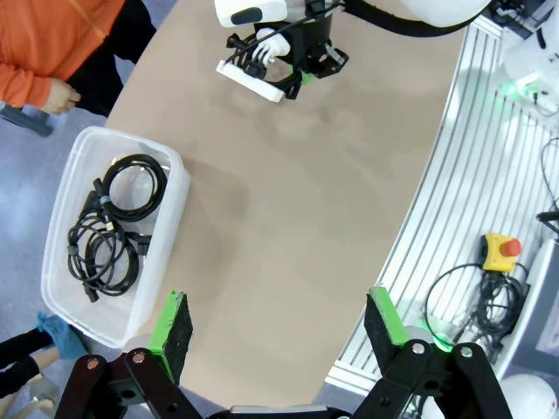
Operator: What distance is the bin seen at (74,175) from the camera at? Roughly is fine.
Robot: 46 cm
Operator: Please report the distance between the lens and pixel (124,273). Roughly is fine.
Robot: 54 cm
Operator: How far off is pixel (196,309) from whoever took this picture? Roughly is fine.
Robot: 54 cm
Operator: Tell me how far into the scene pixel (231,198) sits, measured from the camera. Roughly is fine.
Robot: 54 cm
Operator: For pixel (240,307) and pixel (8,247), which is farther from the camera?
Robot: pixel (8,247)
